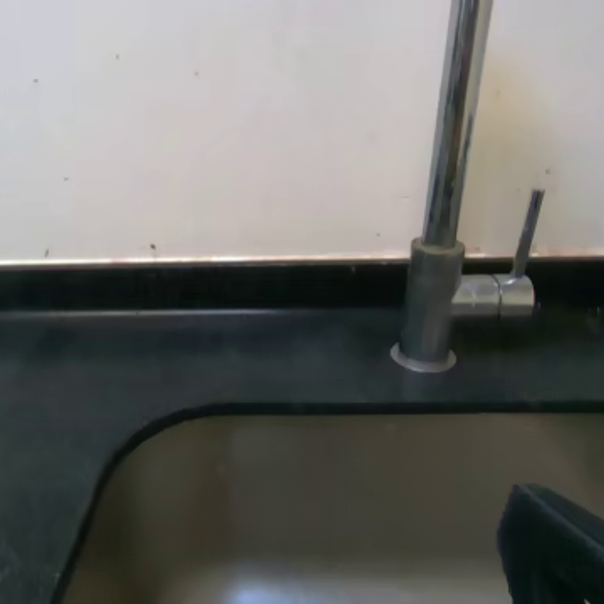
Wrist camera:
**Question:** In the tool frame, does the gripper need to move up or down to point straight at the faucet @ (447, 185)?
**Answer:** down

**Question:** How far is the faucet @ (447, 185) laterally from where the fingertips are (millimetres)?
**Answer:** 140 millimetres to the right

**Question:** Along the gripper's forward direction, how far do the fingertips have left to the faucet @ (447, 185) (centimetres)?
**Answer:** 30.3 centimetres

